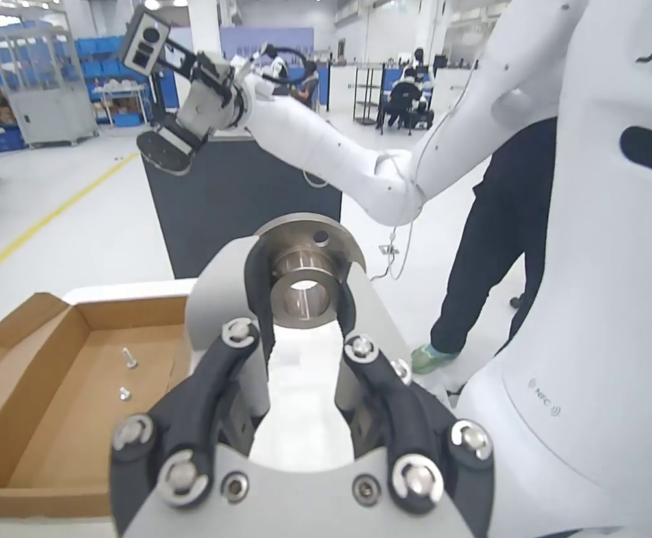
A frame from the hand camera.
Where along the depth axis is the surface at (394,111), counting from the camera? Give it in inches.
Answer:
approx. 198.3 inches
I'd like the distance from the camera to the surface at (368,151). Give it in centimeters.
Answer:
approx. 54.3 centimeters
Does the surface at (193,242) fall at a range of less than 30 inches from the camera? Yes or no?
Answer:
no
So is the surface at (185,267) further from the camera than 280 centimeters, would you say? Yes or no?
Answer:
no
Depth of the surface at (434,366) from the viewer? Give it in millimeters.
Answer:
approx. 1399 millimeters
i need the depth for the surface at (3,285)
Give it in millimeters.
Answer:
approx. 1735 millimeters
